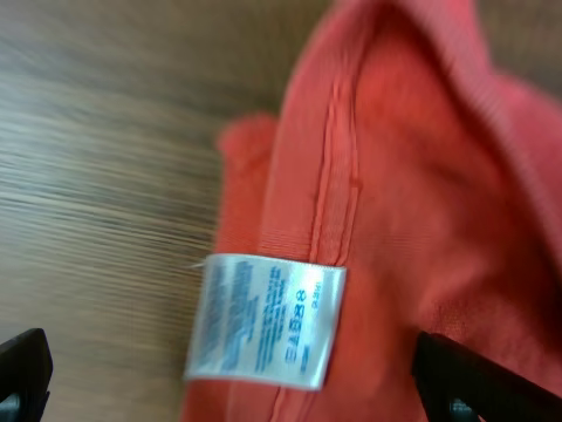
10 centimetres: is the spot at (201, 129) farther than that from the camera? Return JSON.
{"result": true}
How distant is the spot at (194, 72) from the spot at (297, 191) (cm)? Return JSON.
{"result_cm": 5.8}
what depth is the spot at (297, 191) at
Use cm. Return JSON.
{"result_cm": 13.7}
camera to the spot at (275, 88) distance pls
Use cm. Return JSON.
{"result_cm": 14.1}
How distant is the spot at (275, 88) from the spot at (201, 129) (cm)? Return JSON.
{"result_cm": 3.1}
